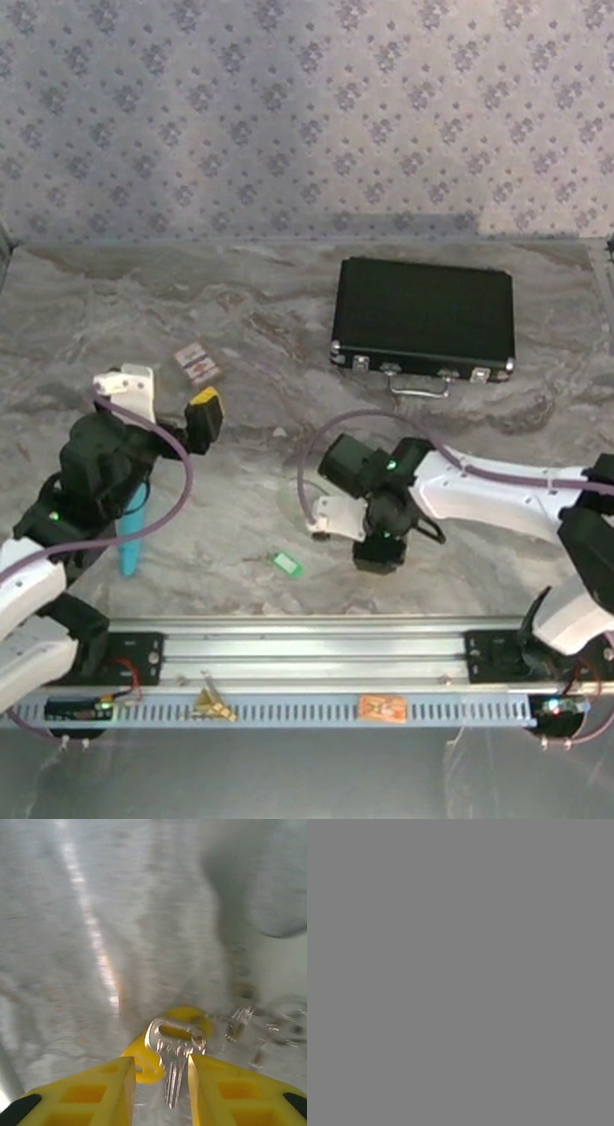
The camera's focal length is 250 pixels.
For the jaws to point directly at the key near (174, 1067), the camera frame direction is down.
